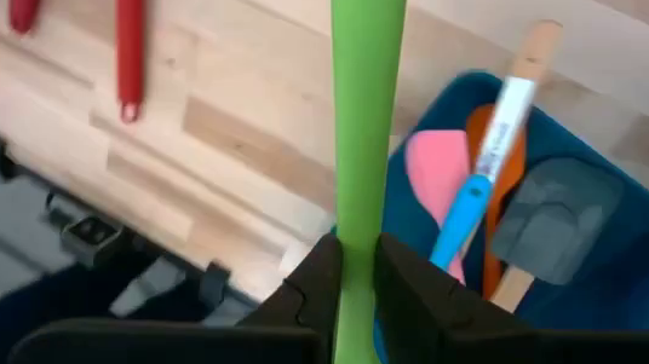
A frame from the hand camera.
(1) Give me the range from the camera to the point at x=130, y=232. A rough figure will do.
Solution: 431mm.
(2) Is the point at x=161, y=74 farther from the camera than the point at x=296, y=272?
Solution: Yep.
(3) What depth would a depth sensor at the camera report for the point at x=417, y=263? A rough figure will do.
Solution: 82mm.
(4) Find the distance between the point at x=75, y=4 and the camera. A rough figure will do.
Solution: 351mm.
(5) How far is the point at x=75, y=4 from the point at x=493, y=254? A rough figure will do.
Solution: 418mm.
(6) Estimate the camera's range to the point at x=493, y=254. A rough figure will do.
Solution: 294mm.
